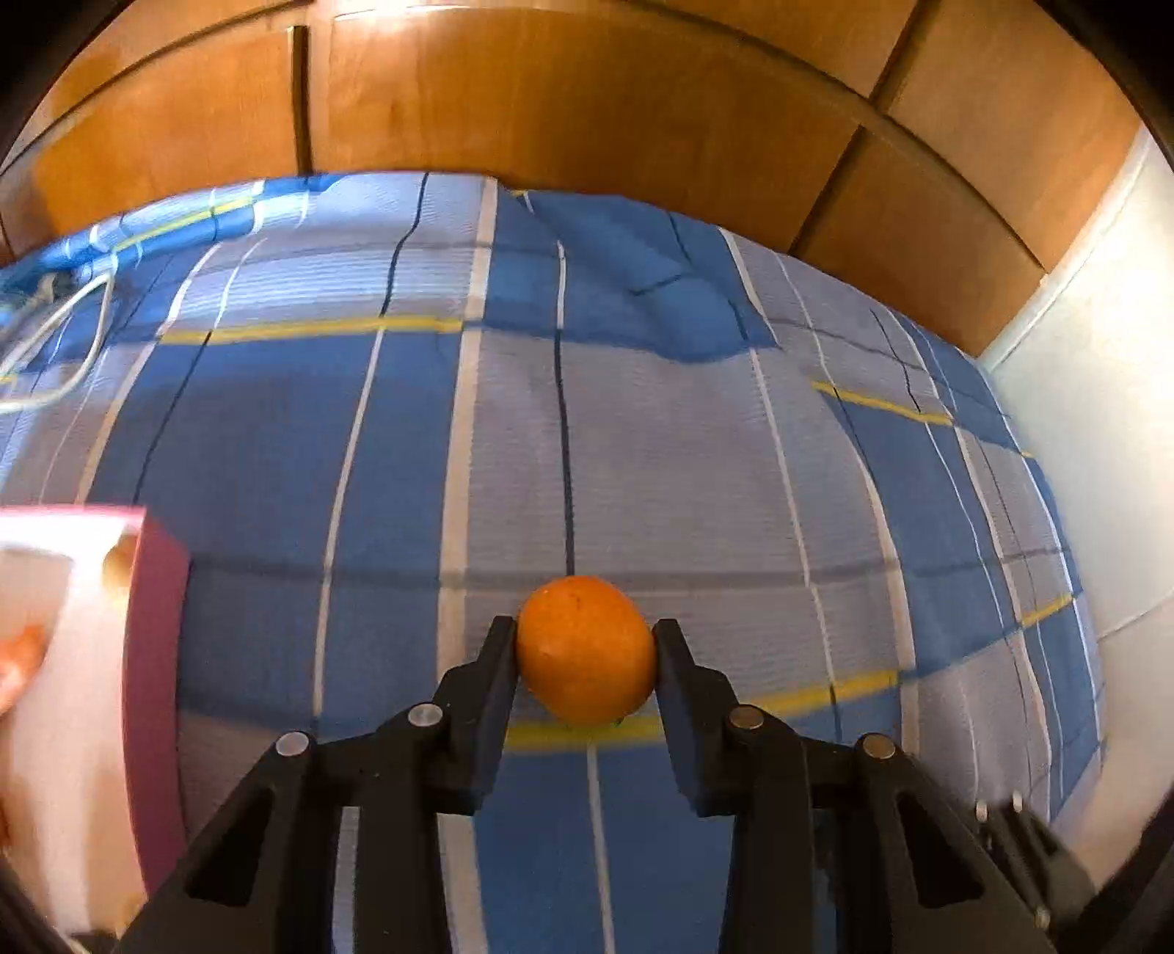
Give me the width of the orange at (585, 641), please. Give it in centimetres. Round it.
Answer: About 3 centimetres.
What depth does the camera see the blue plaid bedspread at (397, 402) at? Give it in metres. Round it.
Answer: Looks like 0.15 metres.
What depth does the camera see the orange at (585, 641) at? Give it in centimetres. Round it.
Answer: Its depth is about 10 centimetres.
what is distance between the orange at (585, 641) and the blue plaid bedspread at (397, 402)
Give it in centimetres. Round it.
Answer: I get 11 centimetres.
